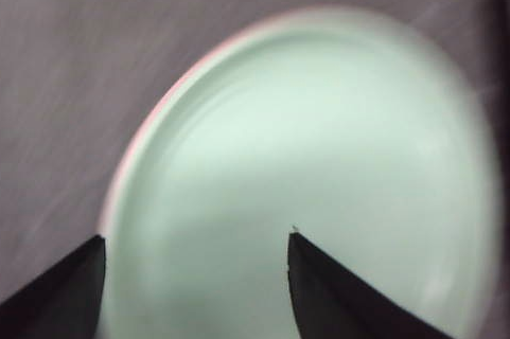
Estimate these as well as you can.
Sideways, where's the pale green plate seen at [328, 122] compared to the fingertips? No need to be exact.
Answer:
It's 7 cm right.
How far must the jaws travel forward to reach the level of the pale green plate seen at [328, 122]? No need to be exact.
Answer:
I'd say 13 cm.
